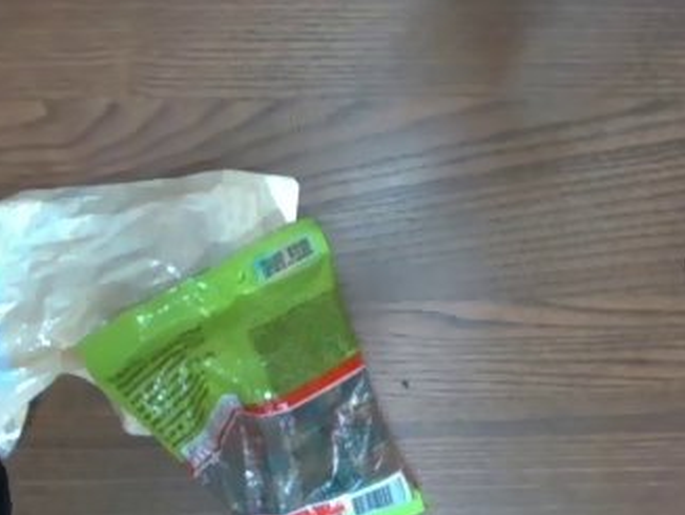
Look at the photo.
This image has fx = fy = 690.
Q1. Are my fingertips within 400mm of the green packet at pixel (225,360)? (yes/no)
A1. Yes.

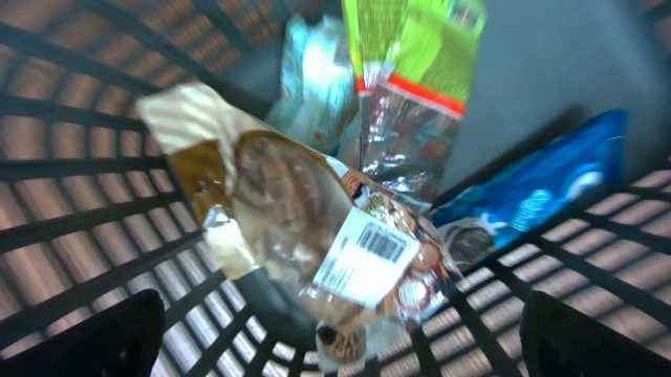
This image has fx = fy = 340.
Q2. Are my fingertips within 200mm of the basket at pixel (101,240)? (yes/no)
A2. Yes.

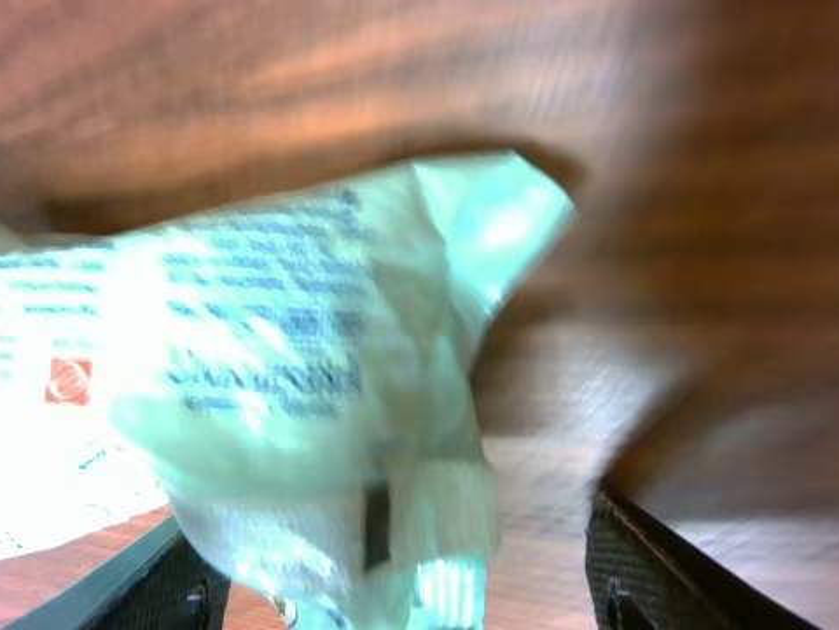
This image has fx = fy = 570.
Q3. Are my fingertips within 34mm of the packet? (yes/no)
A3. No.

